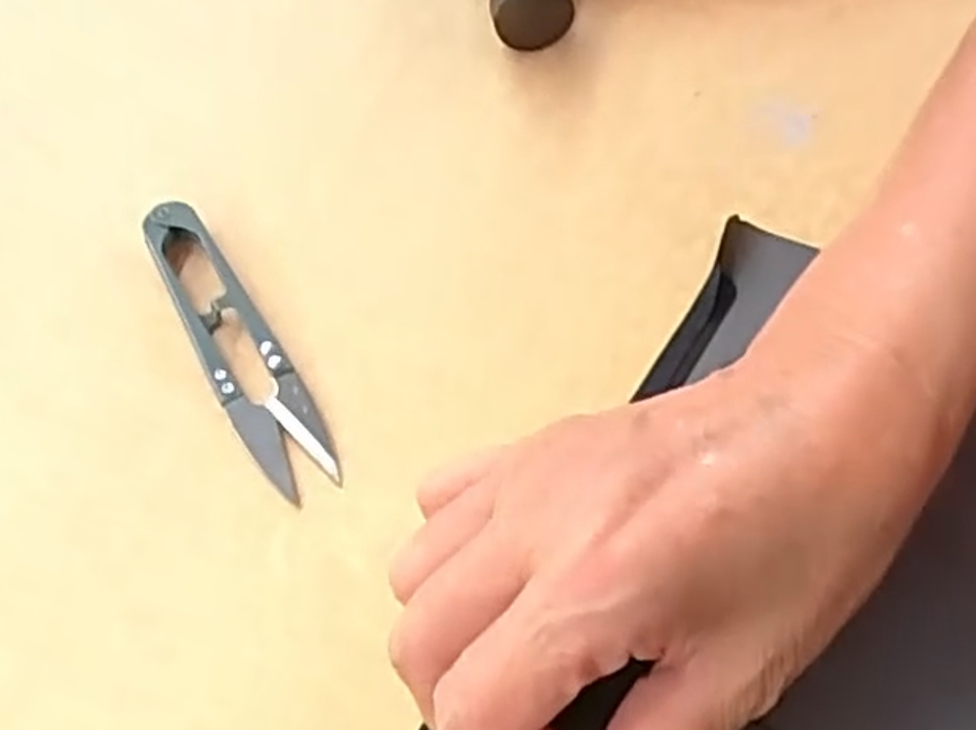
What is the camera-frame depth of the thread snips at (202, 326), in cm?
30.0
